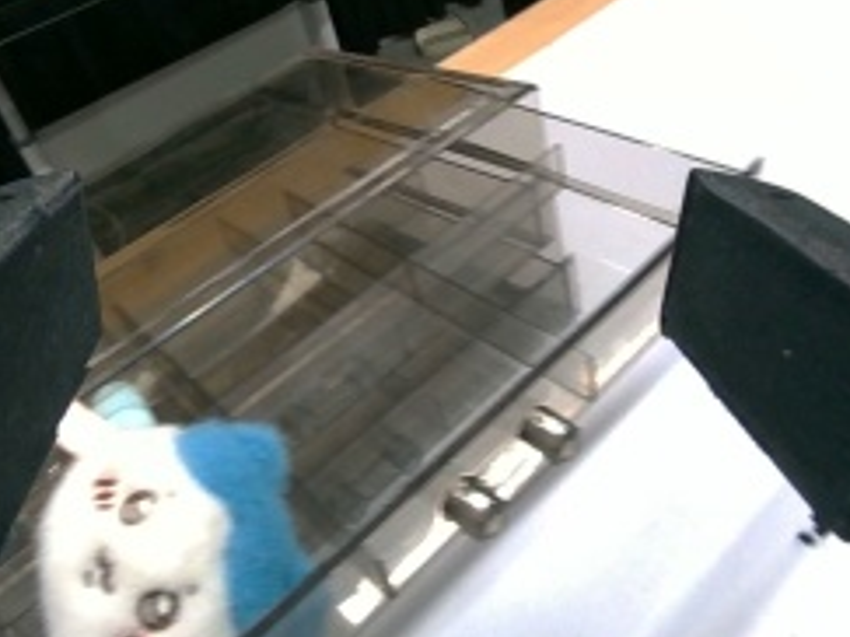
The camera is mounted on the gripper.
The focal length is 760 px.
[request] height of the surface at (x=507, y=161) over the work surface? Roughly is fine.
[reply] 8 centimetres
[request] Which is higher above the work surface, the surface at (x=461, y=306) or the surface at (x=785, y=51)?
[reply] the surface at (x=461, y=306)
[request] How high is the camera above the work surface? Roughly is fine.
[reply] 22 centimetres
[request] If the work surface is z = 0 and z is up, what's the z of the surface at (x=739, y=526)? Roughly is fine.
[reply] 0 centimetres
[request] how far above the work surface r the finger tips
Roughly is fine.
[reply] 16 centimetres
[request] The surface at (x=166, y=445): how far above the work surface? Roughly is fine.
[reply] 10 centimetres
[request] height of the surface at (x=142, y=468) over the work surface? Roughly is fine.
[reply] 10 centimetres
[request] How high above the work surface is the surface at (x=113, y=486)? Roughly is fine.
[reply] 10 centimetres
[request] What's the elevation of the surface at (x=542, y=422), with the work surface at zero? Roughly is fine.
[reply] 8 centimetres
